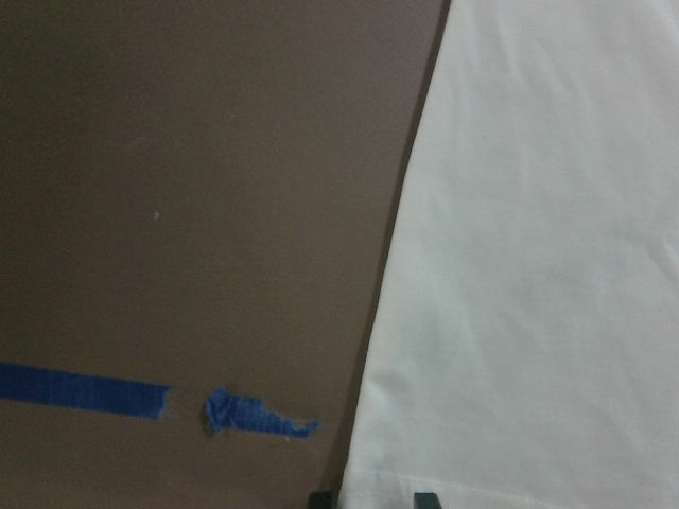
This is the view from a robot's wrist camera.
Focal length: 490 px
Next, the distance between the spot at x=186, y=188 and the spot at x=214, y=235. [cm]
1.8 cm
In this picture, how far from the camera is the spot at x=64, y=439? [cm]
14.6 cm
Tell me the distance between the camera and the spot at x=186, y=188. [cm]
15.9 cm
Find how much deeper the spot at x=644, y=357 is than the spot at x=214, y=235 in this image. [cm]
3.1 cm
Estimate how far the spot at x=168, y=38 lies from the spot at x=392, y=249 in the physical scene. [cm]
10.2 cm
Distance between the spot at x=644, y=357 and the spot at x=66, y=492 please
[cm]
20.7 cm
